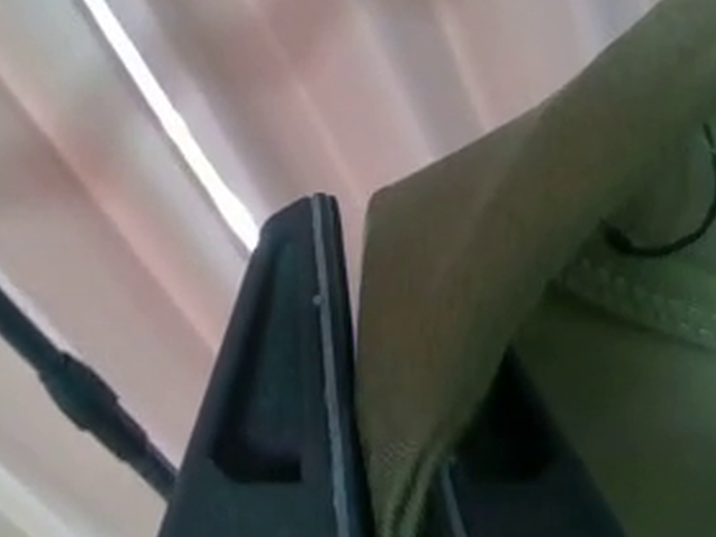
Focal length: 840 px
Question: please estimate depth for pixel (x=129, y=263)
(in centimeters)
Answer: 85

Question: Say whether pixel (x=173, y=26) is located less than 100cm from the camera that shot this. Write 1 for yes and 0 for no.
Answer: 1

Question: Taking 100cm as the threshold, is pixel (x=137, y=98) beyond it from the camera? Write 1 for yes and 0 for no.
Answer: 0

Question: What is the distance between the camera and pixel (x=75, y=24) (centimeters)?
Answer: 67

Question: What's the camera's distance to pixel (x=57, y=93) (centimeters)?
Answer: 71

